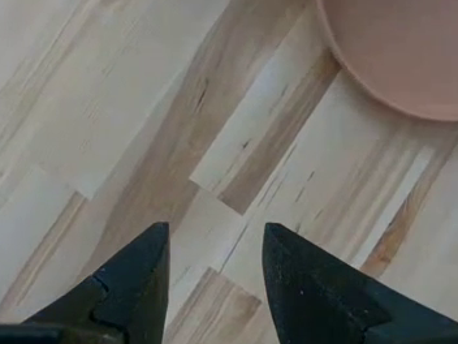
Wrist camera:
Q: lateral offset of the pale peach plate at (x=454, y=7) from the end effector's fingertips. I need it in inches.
right 7.1 inches
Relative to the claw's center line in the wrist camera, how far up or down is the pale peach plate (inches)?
up 2.4 inches
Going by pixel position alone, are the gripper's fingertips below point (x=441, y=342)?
no
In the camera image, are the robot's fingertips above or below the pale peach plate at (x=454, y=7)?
below
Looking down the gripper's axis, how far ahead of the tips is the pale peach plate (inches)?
8.7 inches
